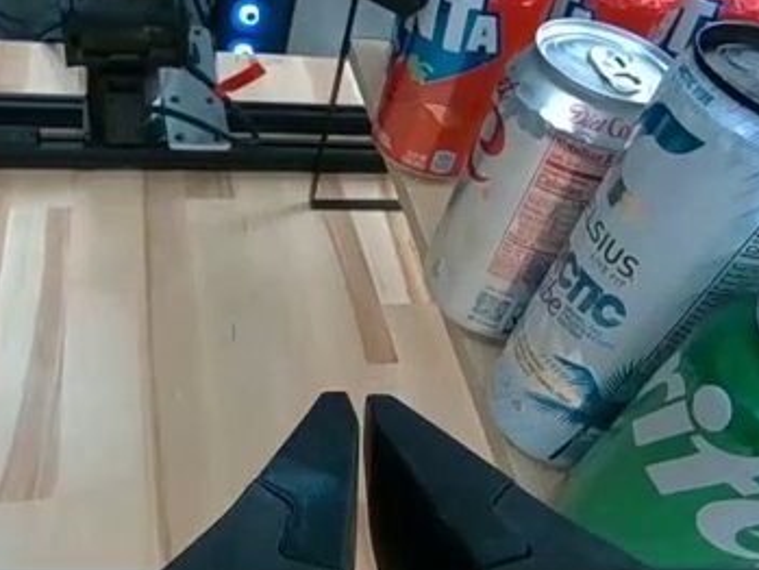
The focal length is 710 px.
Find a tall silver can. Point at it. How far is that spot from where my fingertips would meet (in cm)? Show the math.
Where the fingertips would meet: at (374, 428), depth ≈ 10.9 cm
Tall silver can: at (583, 77), depth ≈ 23.2 cm
Ahead = object depth - fingertip depth = 23.2 - 10.9 = 12.3 cm
Right of the fingertips ≈ 8.1 cm
Down from the fingertips ≈ -9.5 cm
Distance = √(ahead² + right² + down²) = √(12.3² + 8.1² + (-9.5)²) = 17.5 cm
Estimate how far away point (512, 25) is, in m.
0.31
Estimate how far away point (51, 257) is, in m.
0.49
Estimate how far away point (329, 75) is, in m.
0.70
